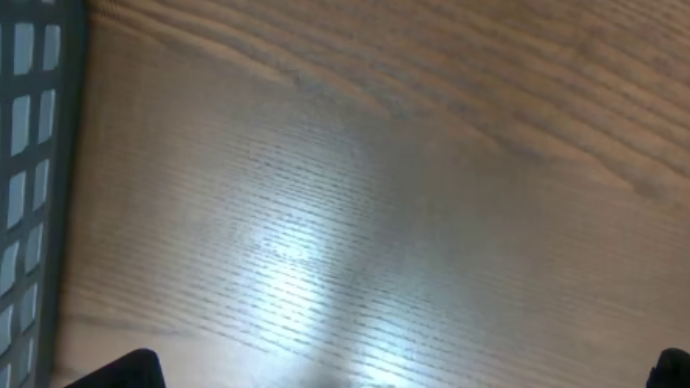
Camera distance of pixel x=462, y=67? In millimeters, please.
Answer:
It's roughly 287 millimeters from the lens.
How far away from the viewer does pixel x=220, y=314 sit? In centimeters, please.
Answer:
34.1 centimeters, roughly.
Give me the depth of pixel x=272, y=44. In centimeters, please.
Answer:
The camera is 29.0 centimeters from pixel x=272, y=44.
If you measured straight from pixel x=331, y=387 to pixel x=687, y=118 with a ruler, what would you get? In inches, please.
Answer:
11.5 inches
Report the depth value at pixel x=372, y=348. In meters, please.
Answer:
Around 0.344 meters.
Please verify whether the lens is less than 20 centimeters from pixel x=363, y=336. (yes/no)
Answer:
No
